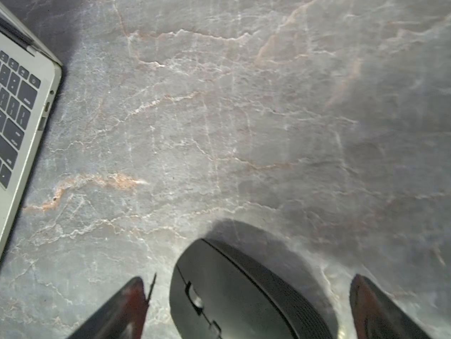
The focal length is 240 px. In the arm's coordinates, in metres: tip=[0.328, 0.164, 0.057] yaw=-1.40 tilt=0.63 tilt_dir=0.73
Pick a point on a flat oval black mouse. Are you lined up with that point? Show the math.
Flat oval black mouse: pixel (247, 321)
Where the gripper would land if it went straight down: (275, 257)
Gap right in the image ≈ -0.007 m
Gap up in the image ≈ -0.021 m
Image right, in the arm's axes = (cos(yaw), sin(yaw)) = (cos(-1.40), sin(-1.40)) = (0.170, -0.985)
Image up, in the arm's axes = (-sin(yaw), cos(yaw)) = (0.985, 0.170)
Move = gap right * image right + gap up * image up = -0.007 * (0.170, -0.985) + (-0.021) * (0.985, 0.170) = (-0.022, 0.003) m
Goal = tip + move = (0.328, 0.164) + (-0.022, 0.003) = (0.306, 0.167) m
Length of the move = sqrt((-0.022)^2 + 0.003^2) = 0.022 m
Lined up (within 0.02 m)? 0.022 >= 0.02, so no
